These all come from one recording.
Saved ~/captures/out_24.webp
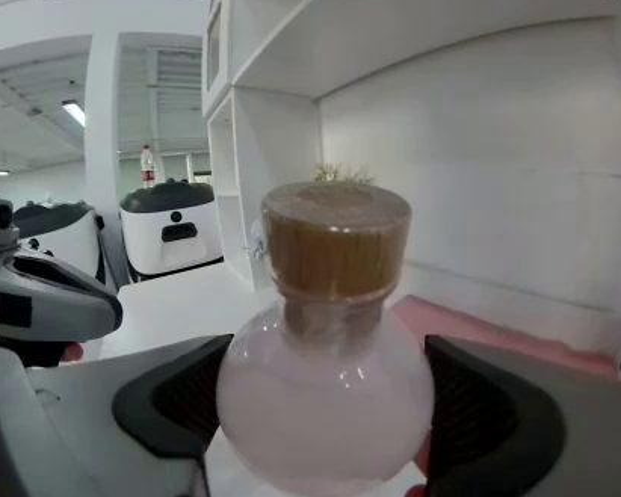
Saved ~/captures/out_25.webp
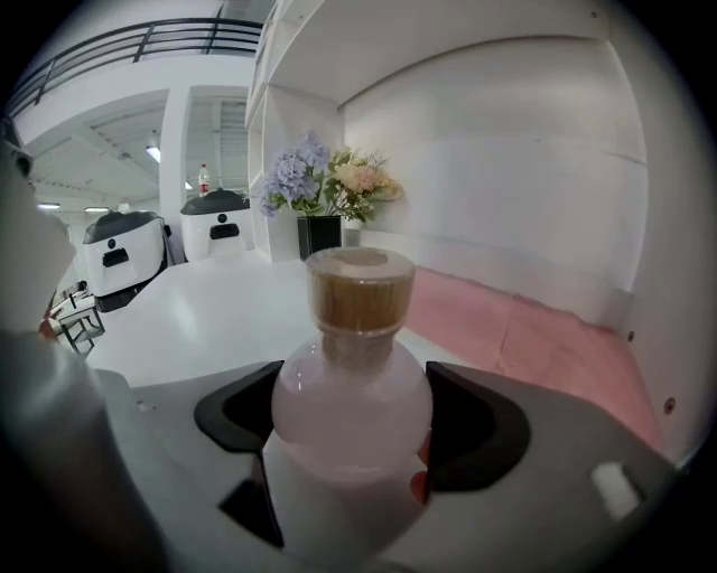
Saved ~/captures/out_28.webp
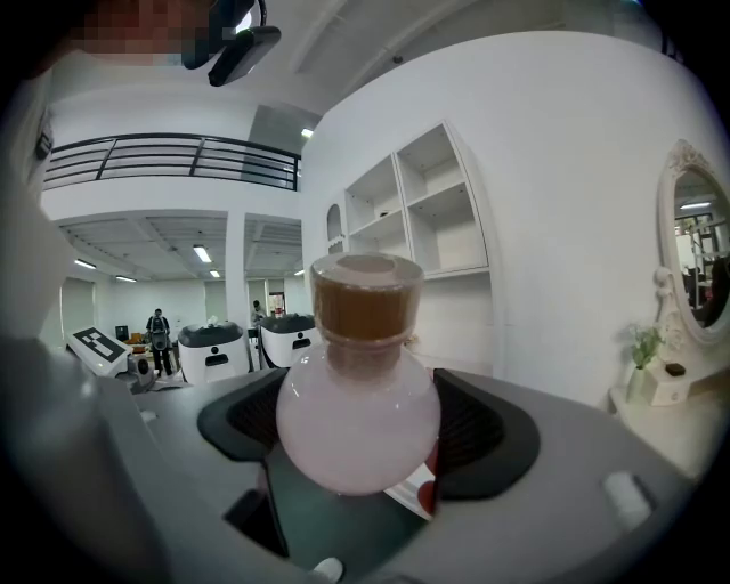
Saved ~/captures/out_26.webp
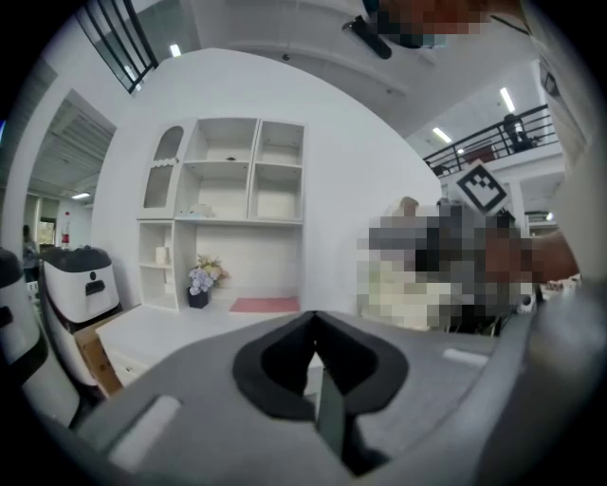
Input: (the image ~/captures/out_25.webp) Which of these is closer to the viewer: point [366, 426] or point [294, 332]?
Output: point [366, 426]
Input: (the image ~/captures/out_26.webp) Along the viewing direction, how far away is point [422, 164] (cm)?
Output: 141.0
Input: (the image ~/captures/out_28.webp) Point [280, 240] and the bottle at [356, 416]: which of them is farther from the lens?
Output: point [280, 240]
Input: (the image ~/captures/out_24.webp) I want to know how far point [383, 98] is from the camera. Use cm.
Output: 47.0
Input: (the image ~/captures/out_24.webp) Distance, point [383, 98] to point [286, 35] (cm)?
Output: 27.6
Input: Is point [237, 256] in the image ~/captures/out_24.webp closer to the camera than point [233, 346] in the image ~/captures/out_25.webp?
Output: No.
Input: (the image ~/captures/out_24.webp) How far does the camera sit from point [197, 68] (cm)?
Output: 234.6
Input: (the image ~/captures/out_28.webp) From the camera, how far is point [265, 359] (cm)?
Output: 151.6
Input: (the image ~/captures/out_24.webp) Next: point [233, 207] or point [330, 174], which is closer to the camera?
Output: point [330, 174]
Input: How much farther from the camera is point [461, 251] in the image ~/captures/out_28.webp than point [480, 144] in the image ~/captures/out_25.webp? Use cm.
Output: 58.7
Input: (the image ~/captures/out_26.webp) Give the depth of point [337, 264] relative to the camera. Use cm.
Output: 109.4
